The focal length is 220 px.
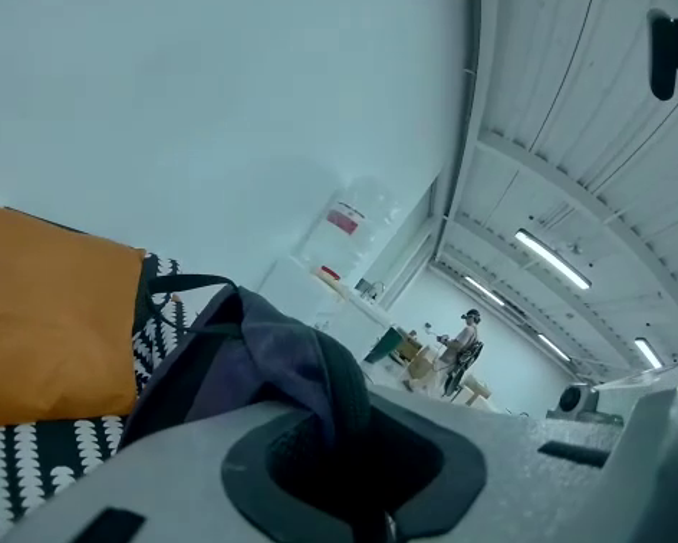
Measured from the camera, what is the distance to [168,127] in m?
0.39

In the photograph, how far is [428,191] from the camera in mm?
2823

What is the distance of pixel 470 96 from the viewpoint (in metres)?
1.46

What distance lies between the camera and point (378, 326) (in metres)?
1.88

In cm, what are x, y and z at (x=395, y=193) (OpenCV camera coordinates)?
(42.4, -59.1, 155.9)

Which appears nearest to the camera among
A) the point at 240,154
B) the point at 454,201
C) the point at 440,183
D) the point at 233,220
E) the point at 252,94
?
the point at 252,94

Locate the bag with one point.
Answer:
(265, 348)

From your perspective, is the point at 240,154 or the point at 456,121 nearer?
the point at 240,154

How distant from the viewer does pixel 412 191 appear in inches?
71.11

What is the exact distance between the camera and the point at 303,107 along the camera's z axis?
2.088ft

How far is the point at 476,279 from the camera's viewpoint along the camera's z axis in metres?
4.60

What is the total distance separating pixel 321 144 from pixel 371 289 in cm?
206.6

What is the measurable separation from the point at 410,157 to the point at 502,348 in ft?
17.97

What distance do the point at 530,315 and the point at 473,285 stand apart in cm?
155.8

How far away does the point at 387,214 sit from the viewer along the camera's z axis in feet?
3.01

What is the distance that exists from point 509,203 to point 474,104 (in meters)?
1.52

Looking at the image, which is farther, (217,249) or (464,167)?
(464,167)

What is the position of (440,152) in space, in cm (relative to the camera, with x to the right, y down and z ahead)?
(93.2, -110.8, 177.8)
